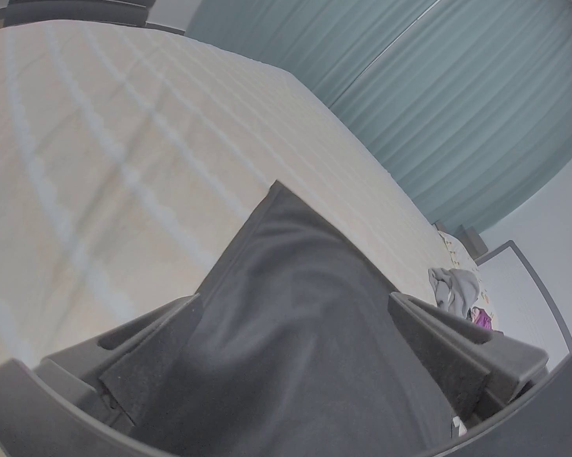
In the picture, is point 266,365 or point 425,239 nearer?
point 266,365

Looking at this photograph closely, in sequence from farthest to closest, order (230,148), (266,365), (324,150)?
(324,150) → (230,148) → (266,365)

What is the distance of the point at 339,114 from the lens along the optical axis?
1.324 meters

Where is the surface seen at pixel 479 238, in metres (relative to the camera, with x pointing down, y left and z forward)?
(0.142, -1.666, 1.331)

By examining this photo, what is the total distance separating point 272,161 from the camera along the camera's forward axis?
0.333 m

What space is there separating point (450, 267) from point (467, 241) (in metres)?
0.765

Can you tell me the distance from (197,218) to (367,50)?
1.582 meters

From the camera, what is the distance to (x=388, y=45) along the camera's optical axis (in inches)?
36.55

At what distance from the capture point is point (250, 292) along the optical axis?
185mm

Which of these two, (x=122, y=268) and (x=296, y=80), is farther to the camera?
(x=296, y=80)

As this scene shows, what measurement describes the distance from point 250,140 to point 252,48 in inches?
63.79

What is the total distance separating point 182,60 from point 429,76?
150.2 centimetres

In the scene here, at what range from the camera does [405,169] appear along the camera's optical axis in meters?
1.361

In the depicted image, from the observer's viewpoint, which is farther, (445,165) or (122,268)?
(445,165)

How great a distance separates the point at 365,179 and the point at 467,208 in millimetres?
1406

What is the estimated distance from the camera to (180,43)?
0.363 m

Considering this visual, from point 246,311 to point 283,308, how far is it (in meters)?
0.040

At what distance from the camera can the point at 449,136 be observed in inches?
43.38

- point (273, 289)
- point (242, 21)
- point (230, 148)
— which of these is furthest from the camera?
point (242, 21)

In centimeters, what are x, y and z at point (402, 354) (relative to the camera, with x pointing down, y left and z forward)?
(20.6, -17.9, 26.9)

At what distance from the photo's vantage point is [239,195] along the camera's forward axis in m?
0.246

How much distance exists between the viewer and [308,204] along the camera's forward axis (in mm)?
331

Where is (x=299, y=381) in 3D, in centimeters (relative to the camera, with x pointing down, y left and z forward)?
(14.0, -1.1, 16.4)
